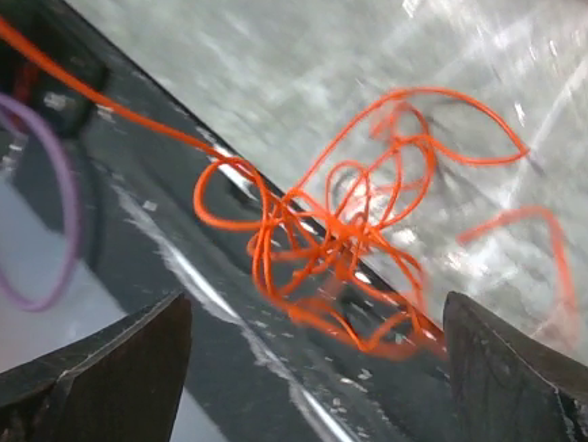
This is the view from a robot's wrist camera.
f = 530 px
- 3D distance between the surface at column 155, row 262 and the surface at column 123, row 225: 3.4 centimeters
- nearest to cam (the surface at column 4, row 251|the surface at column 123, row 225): The surface at column 123, row 225
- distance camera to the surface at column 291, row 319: 25.8 centimeters
